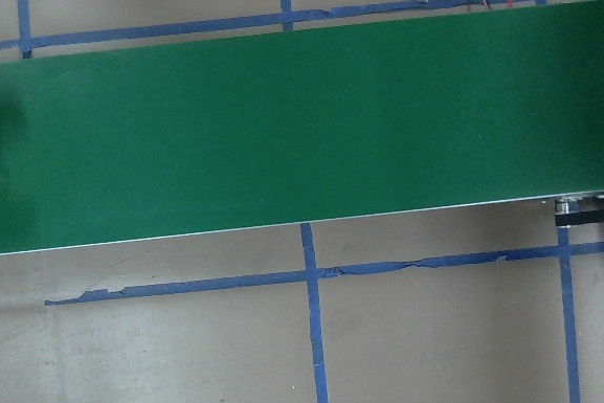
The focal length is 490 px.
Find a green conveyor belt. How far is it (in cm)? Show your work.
Pixel: (432, 112)
Edge pixels: (258, 35), (278, 223)
Apparent span = sqrt((278 - 258)^2 + (223 - 35)^2) = 189 px
Actual span ≈ 14.8 cm
Depth = focal length * actual span / apparent span = 490 * 14.8 / 189 = 38.4 cm
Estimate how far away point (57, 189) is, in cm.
38.2
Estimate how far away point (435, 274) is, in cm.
45.5
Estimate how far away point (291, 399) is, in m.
0.459
